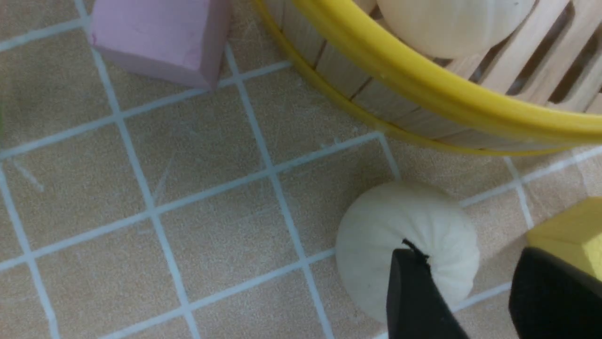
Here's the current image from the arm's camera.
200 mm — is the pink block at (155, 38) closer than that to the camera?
Yes.
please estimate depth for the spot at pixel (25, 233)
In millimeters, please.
156
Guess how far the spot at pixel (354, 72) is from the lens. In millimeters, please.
131
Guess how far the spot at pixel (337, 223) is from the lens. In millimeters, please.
168
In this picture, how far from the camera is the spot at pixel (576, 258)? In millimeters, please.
151
